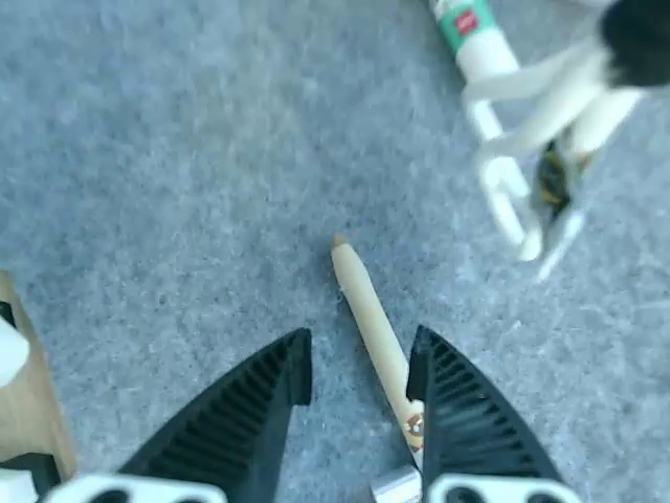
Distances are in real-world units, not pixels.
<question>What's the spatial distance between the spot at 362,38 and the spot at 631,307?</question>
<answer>~16 centimeters.</answer>
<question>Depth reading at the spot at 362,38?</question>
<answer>~21 centimeters.</answer>
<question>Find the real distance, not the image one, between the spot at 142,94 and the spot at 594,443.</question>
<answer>~22 centimeters.</answer>
